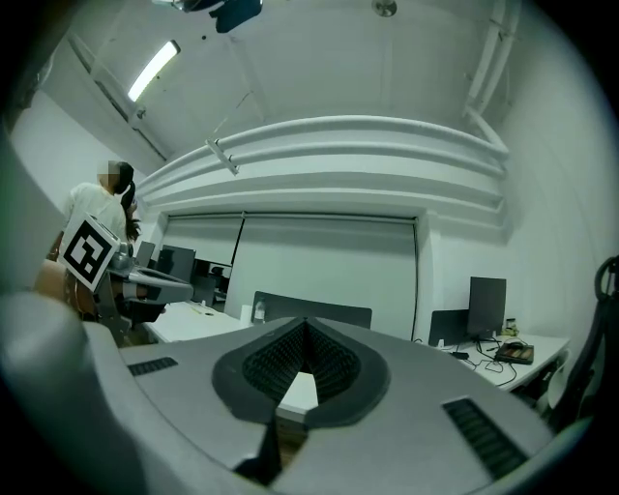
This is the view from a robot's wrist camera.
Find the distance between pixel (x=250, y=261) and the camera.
From the viewpoint of this photo, pixel (x=250, y=261) is 140.3cm away.

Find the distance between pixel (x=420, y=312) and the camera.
From the viewpoint of this photo, pixel (x=420, y=312) is 92.0cm away.

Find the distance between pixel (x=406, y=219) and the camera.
From the viewpoint of this photo, pixel (x=406, y=219) is 117.2cm away.

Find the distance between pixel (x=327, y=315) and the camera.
From the viewpoint of this photo, pixel (x=327, y=315) is 87.9cm away.

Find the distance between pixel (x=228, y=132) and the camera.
From the viewpoint of this photo, pixel (x=228, y=132) is 182.3cm away.

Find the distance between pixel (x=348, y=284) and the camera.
From the viewpoint of this photo, pixel (x=348, y=284) is 115.5cm away.

